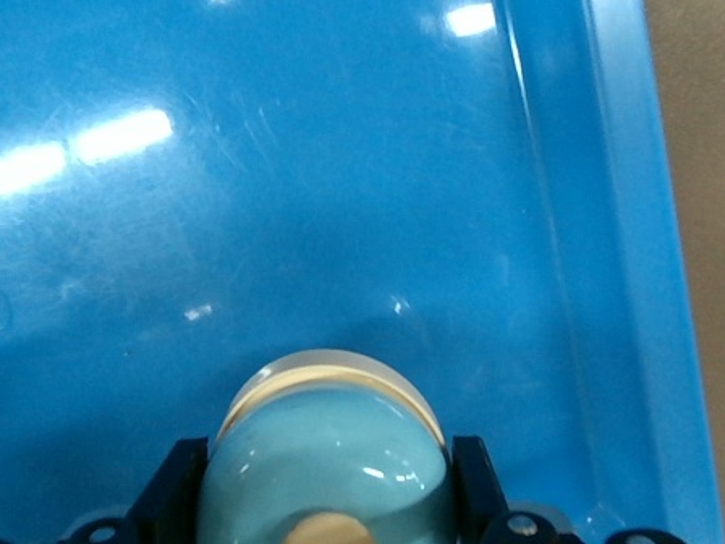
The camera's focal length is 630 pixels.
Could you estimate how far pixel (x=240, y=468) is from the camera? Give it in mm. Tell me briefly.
Pixel (x=240, y=468) sits 132mm from the camera.

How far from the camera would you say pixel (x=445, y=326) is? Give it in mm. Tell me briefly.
Looking through the camera, pixel (x=445, y=326) is about 186mm away.

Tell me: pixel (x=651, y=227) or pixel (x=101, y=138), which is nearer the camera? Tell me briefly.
Between pixel (x=101, y=138) and pixel (x=651, y=227), the nearer to the camera turns out to be pixel (x=651, y=227).

